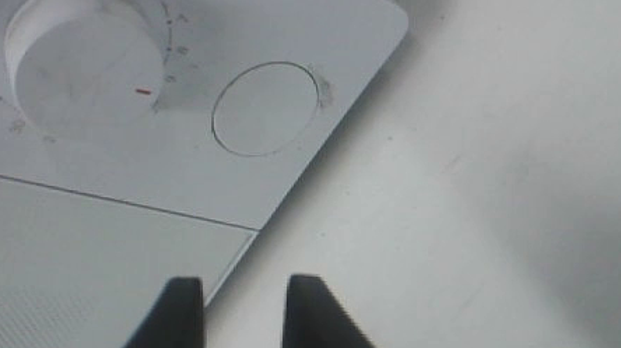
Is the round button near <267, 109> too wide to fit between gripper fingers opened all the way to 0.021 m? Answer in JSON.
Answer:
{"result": true}
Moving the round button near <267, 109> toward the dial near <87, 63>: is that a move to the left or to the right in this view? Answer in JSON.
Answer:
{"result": "left"}
